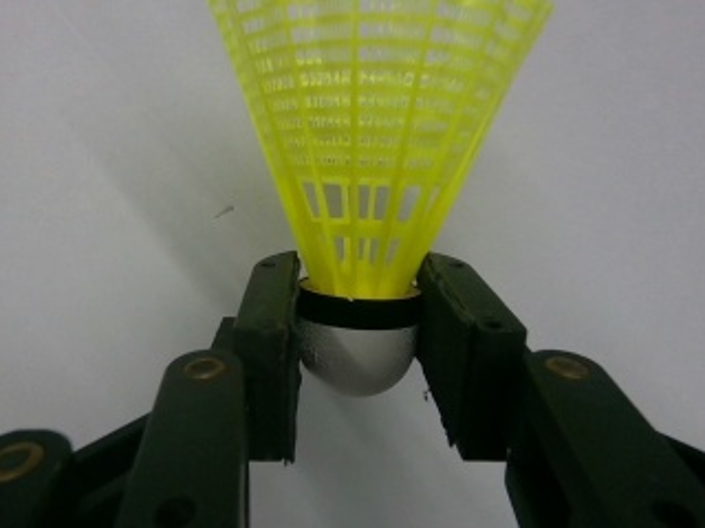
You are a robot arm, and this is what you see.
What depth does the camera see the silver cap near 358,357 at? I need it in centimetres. 7.9 centimetres
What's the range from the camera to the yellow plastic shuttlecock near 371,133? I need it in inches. 2.6 inches
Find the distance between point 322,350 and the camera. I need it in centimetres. 8.0 centimetres
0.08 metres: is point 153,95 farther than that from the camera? Yep
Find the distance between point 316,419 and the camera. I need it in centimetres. 13.2 centimetres
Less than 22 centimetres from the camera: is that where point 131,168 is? Yep
